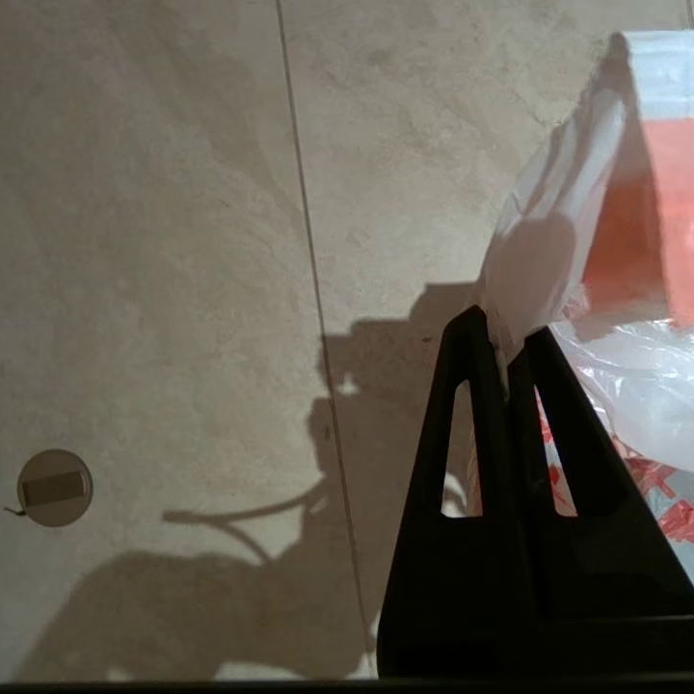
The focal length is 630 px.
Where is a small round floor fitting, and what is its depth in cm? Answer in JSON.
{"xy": [55, 487], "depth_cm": 47.3}
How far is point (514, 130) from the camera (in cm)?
46.6
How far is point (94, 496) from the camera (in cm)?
47.4
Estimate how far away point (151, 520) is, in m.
0.472
